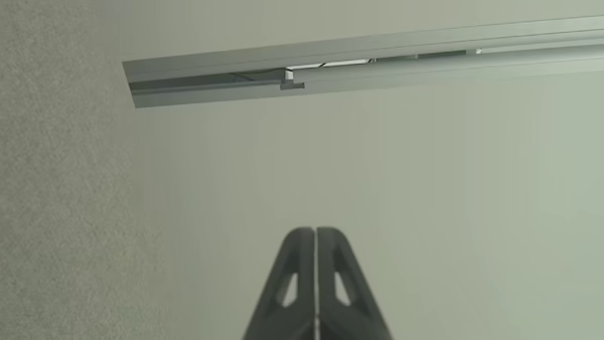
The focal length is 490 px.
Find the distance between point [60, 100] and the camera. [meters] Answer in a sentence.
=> Measured from the camera, point [60, 100] is 0.27 m away.
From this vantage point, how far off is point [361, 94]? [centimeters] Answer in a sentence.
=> The camera sees point [361, 94] at a depth of 72 cm.
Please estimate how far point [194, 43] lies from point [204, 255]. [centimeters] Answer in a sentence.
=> The distance separating point [194, 43] and point [204, 255] is roughly 35 cm.
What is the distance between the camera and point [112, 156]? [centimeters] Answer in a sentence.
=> In camera coordinates, point [112, 156] has a depth of 33 cm.
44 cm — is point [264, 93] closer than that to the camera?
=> Nope.
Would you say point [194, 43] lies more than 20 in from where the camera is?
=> Yep.
